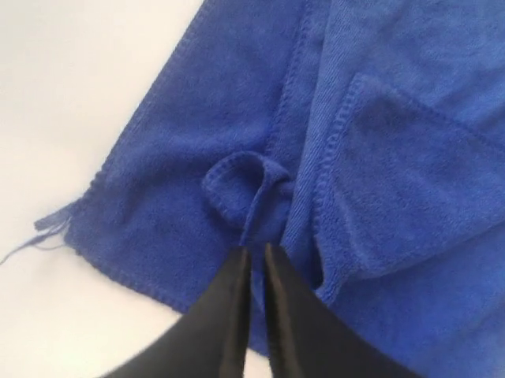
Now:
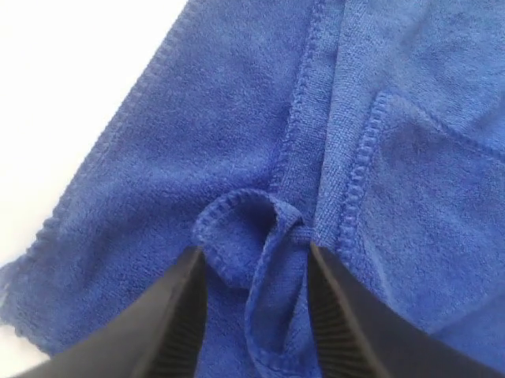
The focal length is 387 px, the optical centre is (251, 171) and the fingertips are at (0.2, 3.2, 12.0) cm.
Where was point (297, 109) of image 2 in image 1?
[288, 88]
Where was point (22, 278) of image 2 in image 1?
[80, 213]
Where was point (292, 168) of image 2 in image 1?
[282, 136]
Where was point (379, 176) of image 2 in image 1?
[351, 142]
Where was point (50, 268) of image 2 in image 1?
[100, 208]
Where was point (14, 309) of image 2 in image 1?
[75, 235]
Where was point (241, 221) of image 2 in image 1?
[240, 177]
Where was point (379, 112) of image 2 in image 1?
[354, 89]
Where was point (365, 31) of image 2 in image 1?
[346, 22]
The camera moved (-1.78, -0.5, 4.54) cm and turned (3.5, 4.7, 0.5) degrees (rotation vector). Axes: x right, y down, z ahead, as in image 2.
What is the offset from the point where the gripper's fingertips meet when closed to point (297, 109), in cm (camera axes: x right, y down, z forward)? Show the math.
Same point in image 1: (288, 88)
Lens distortion: small
Without the rotation = (288, 88) rotated by (-3.5, -4.7, -0.5) degrees = (255, 113)
Parallax in x = 255 - 297 = -42 px
Pixels from centre = 255 - 251 = 4 px
Depth = (focal length · move right - pixels from centre · move ahead) / parallax = (387 · (-1.78) - 4 · 4.54) / (-42) = (-688.86 - 18.16) / (-42) = -707.02 / (-42) = 16.8 cm
Right of the camera = (x - centre x) · depth / focal length = (297 - 251) · 16.8 / 387 = 2.0 cm
Down from the camera = (y - centre y) · depth / focal length = (109 - 171) · 16.8 / 387 = -2.7 cm
Offset = (right, down, depth) - fingertips = (2.0, -2.7, 16.8) - (0.2, 3.2, 12.0) = (1.8, -5.9, 4.8) cm
Between the fingers? no
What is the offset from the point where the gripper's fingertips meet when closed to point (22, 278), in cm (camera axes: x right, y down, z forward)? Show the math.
Same point in image 1: (80, 213)
Lens distortion: small
Without the rotation = (80, 213) rotated by (-3.5, -4.7, -0.5) degrees = (39, 241)
Parallax in y = 241 - 278 = -37 px
Pixels from centre = 241 - 171 = 70 px
Depth = (focal length · move down - pixels from centre · move ahead) / parallax = (387 · (-0.5) - 70 · 4.54) / (-37) = (-193.5 - 317.8) / (-37) = -511.3 / (-37) = 13.8 cm
Right of the camera ≈ -8.0 cm
Down from the camera ≈ 3.8 cm
Offset = (right, down, depth) - fingertips = (-8.0, 3.8, 13.8) - (0.2, 3.2, 12.0) = (-8.2, 0.6, 1.8) cm
Between the fingers? no
